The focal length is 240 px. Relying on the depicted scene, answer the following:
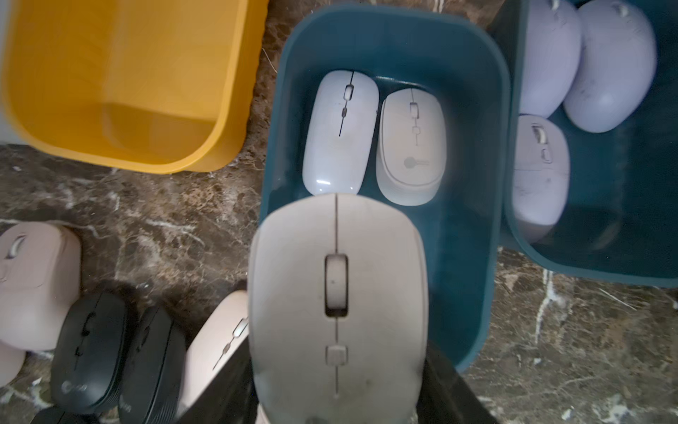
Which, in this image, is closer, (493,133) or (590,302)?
(493,133)

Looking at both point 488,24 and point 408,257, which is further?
point 488,24

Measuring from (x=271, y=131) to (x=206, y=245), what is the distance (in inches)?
5.18

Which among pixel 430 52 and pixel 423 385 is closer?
pixel 423 385

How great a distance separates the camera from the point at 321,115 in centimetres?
20.4

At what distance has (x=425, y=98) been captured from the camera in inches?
8.46

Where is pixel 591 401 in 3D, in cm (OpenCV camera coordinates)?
(24.3, 17.0, 22.7)

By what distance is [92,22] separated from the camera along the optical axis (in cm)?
20.6

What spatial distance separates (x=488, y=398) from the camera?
8.94 inches

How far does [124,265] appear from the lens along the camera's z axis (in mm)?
230

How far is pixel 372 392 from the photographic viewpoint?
7.2 centimetres

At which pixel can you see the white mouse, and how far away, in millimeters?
(337,293), 69 millimeters

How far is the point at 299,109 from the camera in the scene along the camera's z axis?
0.682ft

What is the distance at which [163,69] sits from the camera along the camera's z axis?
226 millimetres

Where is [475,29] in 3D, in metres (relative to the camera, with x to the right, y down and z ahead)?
(0.097, -0.119, 0.168)

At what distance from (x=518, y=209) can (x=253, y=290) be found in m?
0.216

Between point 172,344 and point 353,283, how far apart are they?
208 mm

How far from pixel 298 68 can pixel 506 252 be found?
0.244 m
